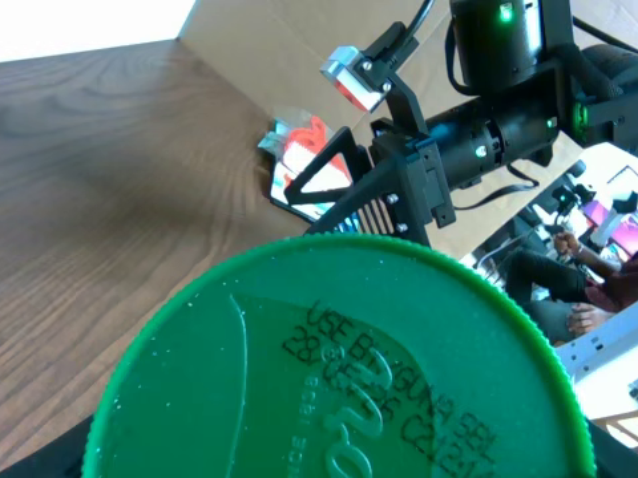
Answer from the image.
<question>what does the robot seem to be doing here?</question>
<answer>Handling a green-lidded item at a table</answer>
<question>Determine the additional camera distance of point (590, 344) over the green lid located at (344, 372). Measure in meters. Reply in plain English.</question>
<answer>Point (590, 344) is farther by 0.394 meters.</answer>
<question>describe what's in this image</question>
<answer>A green round lid with printed text fills the foreground over a dark wood-grain tabletop, with a black robot arm and gripper, some small packaged items, tan panels and a seated person behind.</answer>
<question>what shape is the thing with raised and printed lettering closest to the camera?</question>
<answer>It's round, like a disc with a ridged rim.</answer>
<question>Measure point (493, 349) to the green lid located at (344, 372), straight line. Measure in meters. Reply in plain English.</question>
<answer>Best guess: 0.022 meters.</answer>
